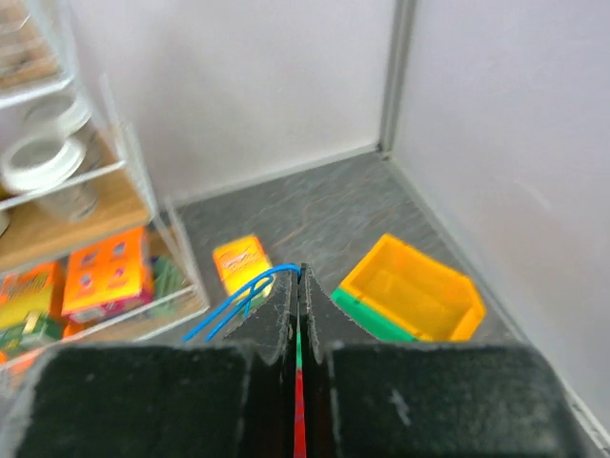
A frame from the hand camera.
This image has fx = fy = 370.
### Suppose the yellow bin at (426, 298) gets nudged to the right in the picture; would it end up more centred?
no

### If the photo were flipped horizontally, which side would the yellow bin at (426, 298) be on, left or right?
left

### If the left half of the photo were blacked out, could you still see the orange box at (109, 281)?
no

